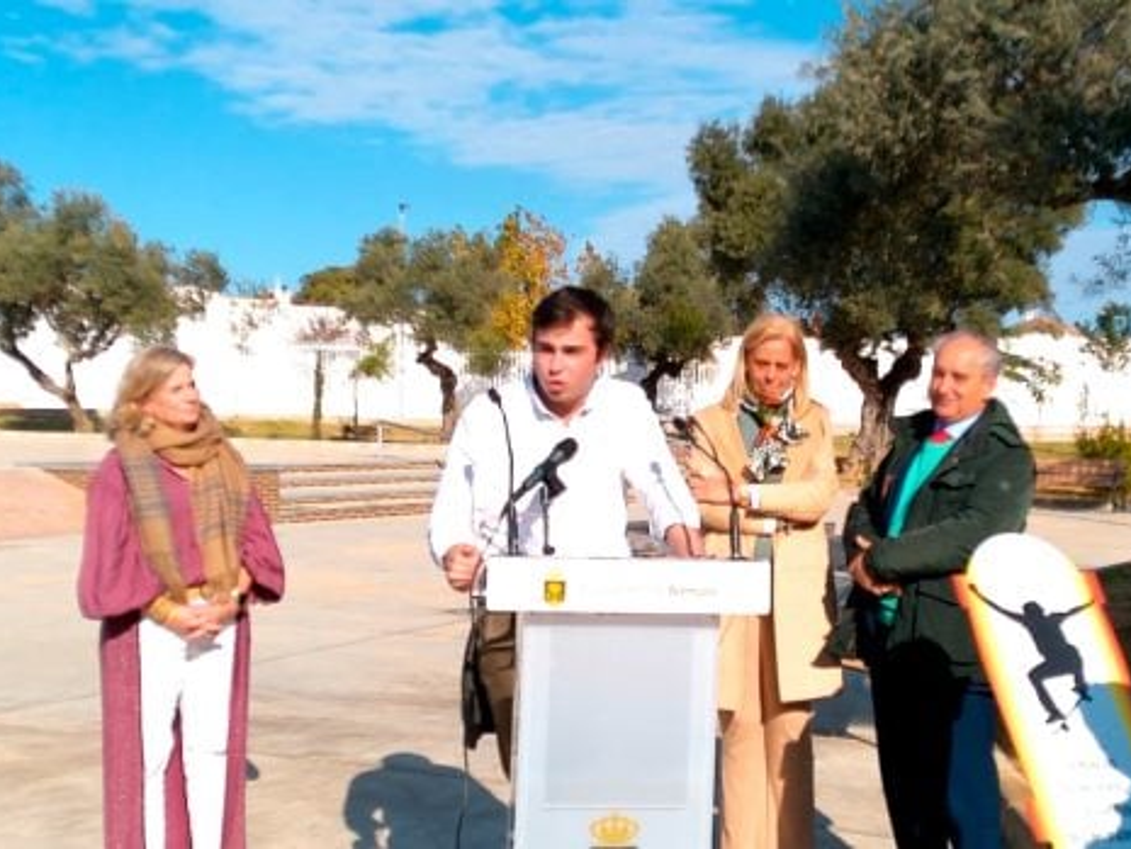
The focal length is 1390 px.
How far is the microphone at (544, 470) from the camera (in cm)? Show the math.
Edge pixels: (573, 437), (515, 503)
True span across the view ~ 21.8 cm
Span in the image = sqrt((573 - 515)**2 + (503 - 437)**2) = 88 px
Distance = focal length * true span / span in the image = 1390 * 21.8 / 88 = 344.3 cm
